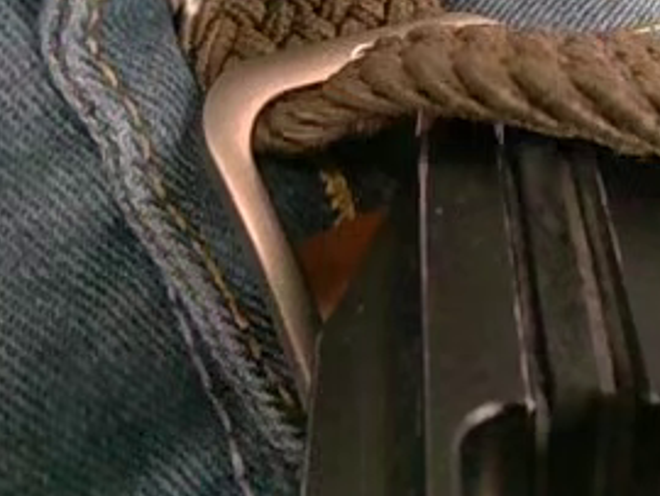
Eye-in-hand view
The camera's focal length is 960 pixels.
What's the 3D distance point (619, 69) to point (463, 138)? roughly 0.017 m
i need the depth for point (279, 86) roughly 0.093 m
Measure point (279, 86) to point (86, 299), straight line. roughly 0.026 m
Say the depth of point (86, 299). roughly 0.088 m
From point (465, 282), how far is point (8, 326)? roughly 0.040 m
